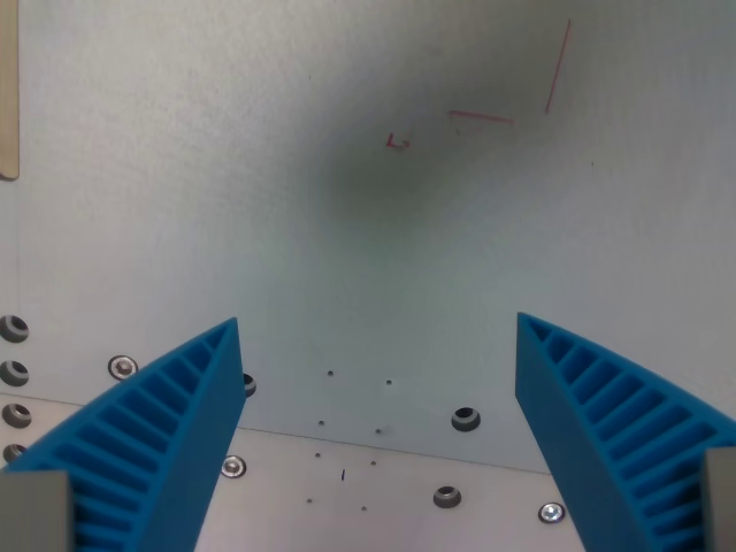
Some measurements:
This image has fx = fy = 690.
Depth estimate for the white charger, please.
Not in this picture
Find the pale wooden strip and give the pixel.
(x=9, y=92)
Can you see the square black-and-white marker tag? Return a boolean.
False
